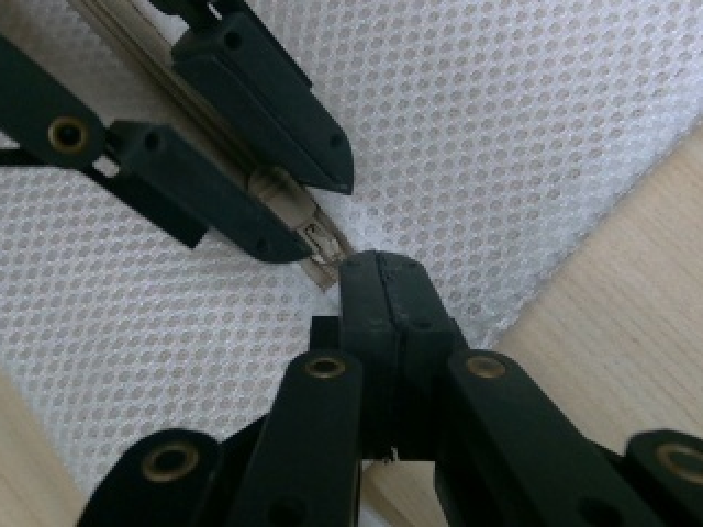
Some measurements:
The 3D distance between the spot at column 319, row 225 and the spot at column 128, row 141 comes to 2 inches.
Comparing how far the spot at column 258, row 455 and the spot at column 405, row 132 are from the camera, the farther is the spot at column 405, row 132.
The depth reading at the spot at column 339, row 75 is 5 inches.
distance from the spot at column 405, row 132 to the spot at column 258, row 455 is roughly 4 inches
